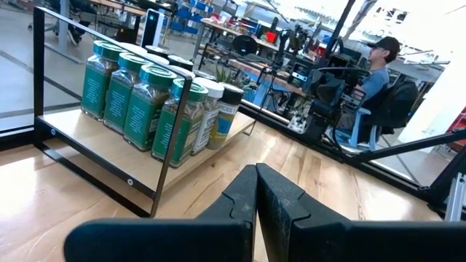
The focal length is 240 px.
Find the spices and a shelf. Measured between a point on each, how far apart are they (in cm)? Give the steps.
Spices: pixel (145, 102), depth ≈ 29.0 cm
Shelf: pixel (80, 135), depth ≈ 30.5 cm
Offset in the image plane ≈ 10.0 cm
Depth offset = 30.5 - 29.0 = 1.5 cm
Total distance = sqrt(offset in the image plane^2 + depth offset^2) = sqrt(10.0^2 + 1.5^2) = 10.1 cm
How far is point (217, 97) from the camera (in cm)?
32.8
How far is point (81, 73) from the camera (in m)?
2.67
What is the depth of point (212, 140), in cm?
38.4
